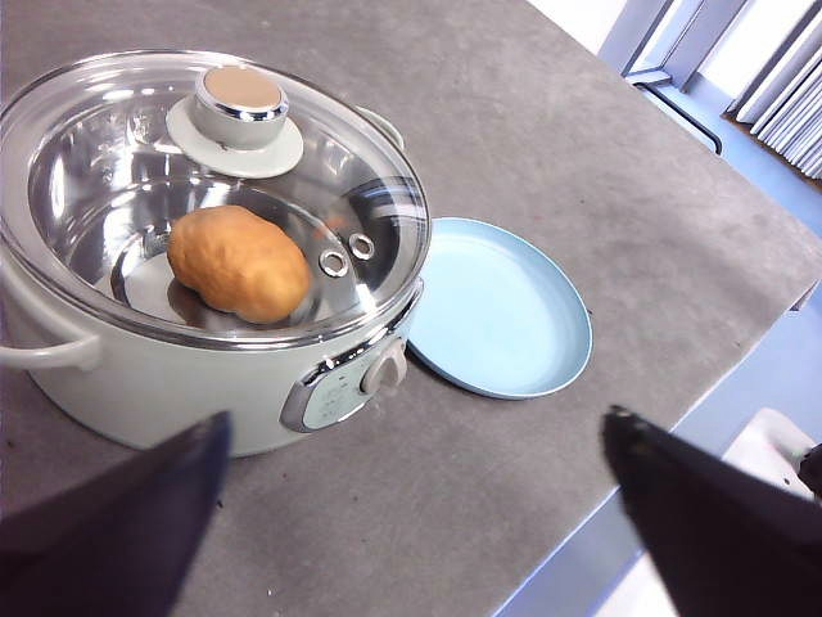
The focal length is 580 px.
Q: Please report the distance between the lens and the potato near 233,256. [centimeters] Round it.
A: About 34 cm.
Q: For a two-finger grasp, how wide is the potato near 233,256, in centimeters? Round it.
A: I'd put it at 6 cm.
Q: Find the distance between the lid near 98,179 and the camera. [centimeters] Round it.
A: Close to 36 cm.
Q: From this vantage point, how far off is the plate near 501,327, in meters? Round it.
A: Close to 0.53 m.
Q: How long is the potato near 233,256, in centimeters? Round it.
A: Around 9 cm long.
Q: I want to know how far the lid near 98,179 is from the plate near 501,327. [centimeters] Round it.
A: 33 cm
